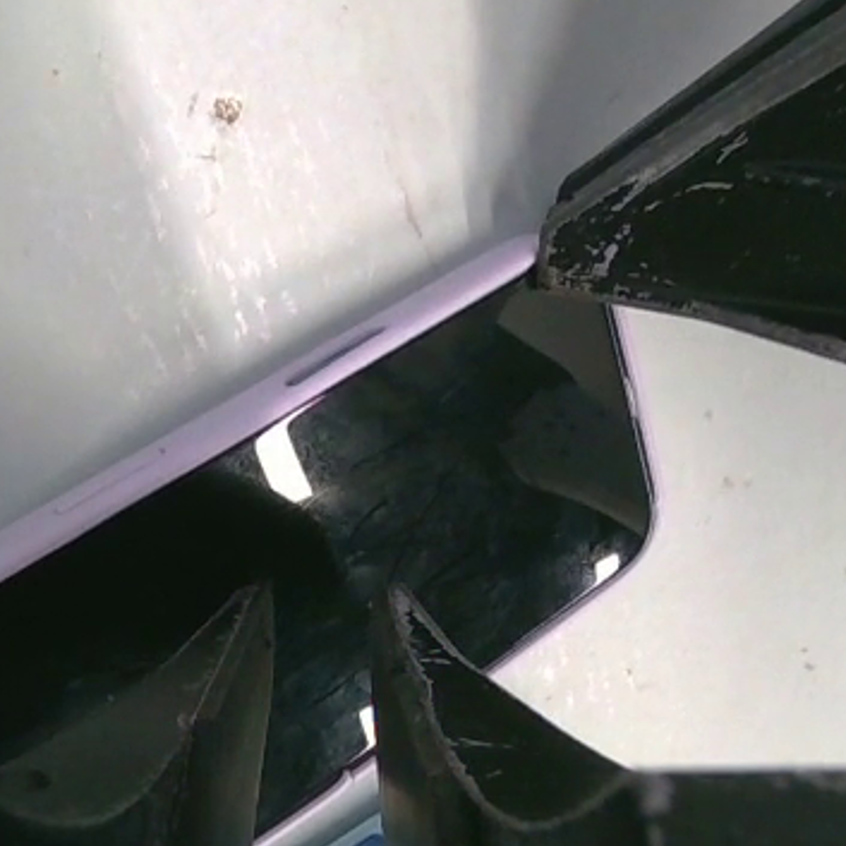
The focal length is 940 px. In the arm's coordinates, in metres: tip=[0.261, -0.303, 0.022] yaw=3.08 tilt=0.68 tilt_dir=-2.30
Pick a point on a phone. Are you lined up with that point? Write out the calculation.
Phone: pixel (446, 454)
Spot straight below the gripper: (277, 561)
Offset right in the picture ≈ 0.033 m
Offset up in the picture ≈ 0.014 m
Picture right, in the arm's axes = (cos(yaw), sin(yaw)) = (cos(3.08), sin(3.08)) = (-0.998, 0.062)
Picture up, in the arm's axes = (-sin(yaw), cos(yaw)) = (-0.062, -0.998)
Move = offset right * picture right + offset up * picture up = 0.033 * (-0.998, 0.062) + 0.014 * (-0.062, -0.998) = (-0.034, -0.012) m
Goal = tip + move = (0.261, -0.303) + (-0.034, -0.012) = (0.227, -0.315) m
Length of the move = sqrt((-0.034)^2 + (-0.012)^2) = 0.036 m
Lined up (within 0.02 m)? 0.036 >= 0.02, so no
